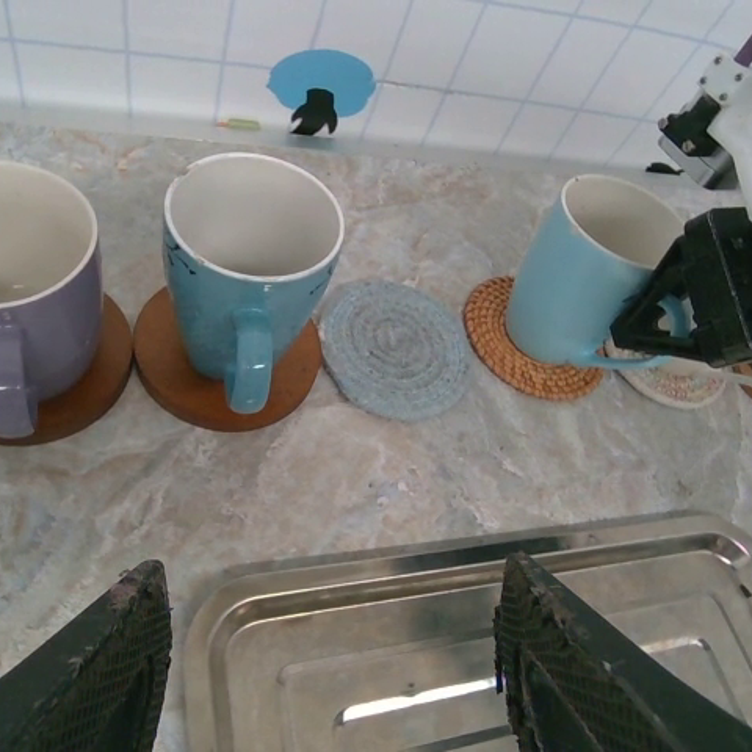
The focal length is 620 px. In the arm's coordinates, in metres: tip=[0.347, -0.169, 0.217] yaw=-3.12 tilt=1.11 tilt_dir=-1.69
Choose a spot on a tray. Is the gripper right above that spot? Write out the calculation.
Tray: at (453, 564)
Spot straight below the gripper: (208, 724)
Offset right in the picture ≈ 0.120 m
Offset up in the picture ≈ 0.076 m
Picture right, in the arm's axes = (cos(yaw), sin(yaw)) = (cos(-3.12), sin(-3.12)) = (-1.000, -0.022)
Picture up, in the arm's axes = (-sin(yaw), cos(yaw)) = (0.022, -1.000)
Move = offset right * picture right + offset up * picture up = 0.120 * (-1.000, -0.022) + 0.076 * (0.022, -1.000) = (-0.118, -0.079) m
Target = tip + move = (0.347, -0.169) + (-0.118, -0.079) = (0.229, -0.248) m
Distance to move = sqrt((-0.118)^2 + (-0.079)^2) = 0.142 m
Lined up (within 0.02 m)? 0.142 >= 0.02, so no
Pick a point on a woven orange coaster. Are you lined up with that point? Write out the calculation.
Woven orange coaster: at (503, 332)
Spot straight below the gripper: (208, 724)
Offset right in the picture ≈ 0.179 m
Offset up in the picture ≈ 0.243 m
Picture right, in the arm's axes = (cos(yaw), sin(yaw)) = (cos(-3.12), sin(-3.12)) = (-1.000, -0.022)
Picture up, in the arm's axes = (-sin(yaw), cos(yaw)) = (0.022, -1.000)
Move = offset right * picture right + offset up * picture up = 0.179 * (-1.000, -0.022) + 0.243 * (0.022, -1.000) = (-0.174, -0.247) m
Target = tip + move = (0.347, -0.169) + (-0.174, -0.247) = (0.173, -0.416) m
Distance to move = sqrt((-0.174)^2 + (-0.247)^2) = 0.302 m
Lined up (within 0.02 m)? 0.302 >= 0.02, so no
